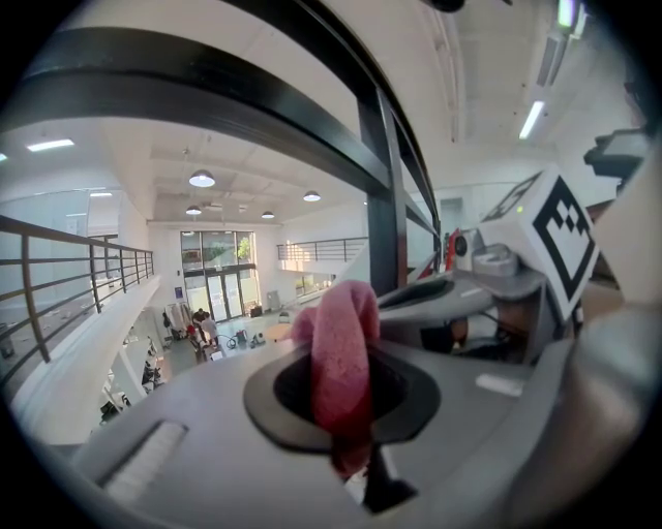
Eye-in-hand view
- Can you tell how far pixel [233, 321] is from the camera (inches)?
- Pixel [233, 321] sits about 244 inches away.
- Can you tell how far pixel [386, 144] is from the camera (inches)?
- Pixel [386, 144] sits about 7 inches away.
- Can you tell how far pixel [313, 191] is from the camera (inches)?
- Pixel [313, 191] sits about 174 inches away.
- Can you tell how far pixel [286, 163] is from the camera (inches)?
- Pixel [286, 163] sits about 165 inches away.
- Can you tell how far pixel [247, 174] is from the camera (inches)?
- Pixel [247, 174] sits about 162 inches away.
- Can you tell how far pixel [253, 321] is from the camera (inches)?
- Pixel [253, 321] sits about 246 inches away.
